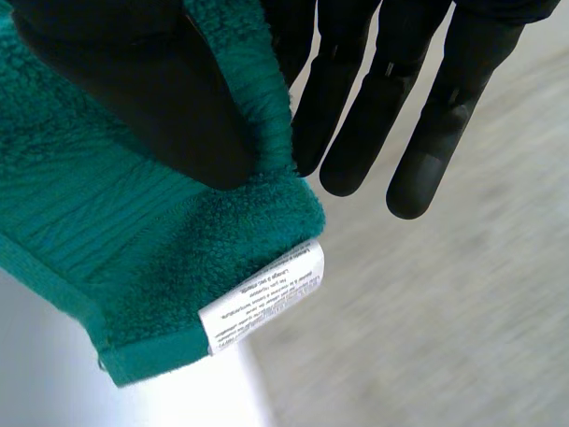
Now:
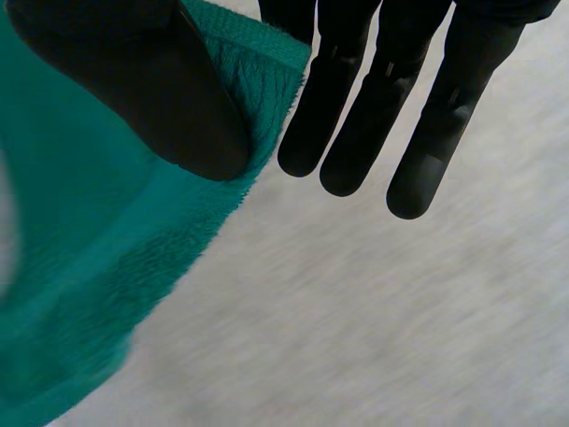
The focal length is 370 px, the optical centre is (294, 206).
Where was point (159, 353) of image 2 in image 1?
[348, 382]
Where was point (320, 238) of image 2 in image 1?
[520, 299]
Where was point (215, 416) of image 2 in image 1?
out of view
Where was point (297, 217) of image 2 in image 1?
[494, 273]
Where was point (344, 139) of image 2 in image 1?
on the gripper
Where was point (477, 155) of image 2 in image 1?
out of view
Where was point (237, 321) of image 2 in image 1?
[425, 368]
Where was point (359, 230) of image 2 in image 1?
[567, 296]
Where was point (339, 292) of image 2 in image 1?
[541, 361]
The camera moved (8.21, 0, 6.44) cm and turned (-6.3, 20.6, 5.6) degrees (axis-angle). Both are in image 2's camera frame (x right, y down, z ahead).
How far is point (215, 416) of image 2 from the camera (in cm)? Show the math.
In image 1: out of view, so can't triangulate
Depth ≈ 47.1 cm
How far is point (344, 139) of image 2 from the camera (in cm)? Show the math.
In image 1: it moves with the camera, so can't triangulate
Depth ≈ 13.1 cm
